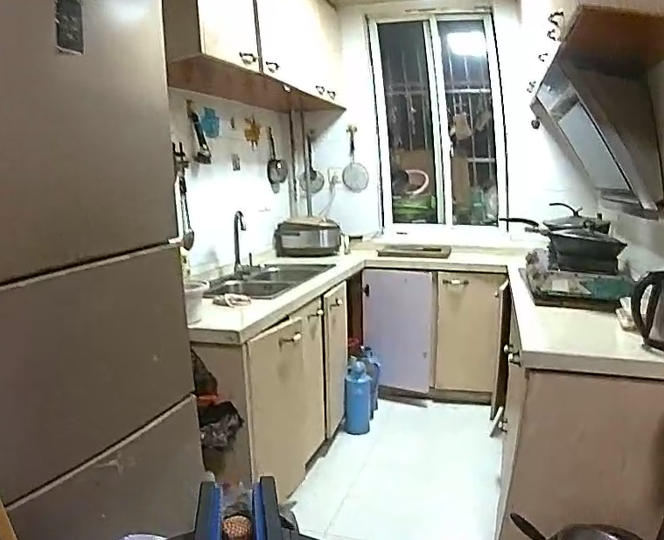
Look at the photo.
Find a fridge and give the pixel. Answer null if you can't see it. Answer: [44, 195]
Give a pixel on a kitchen counter, and its distance along the optical axis in meters. Answer null if you can't see it. Answer: [585, 344], 1.34 m
How far is pixel [455, 283] from pixel [103, 452]? (Unit: meters) Digits only. Answer: 2.17
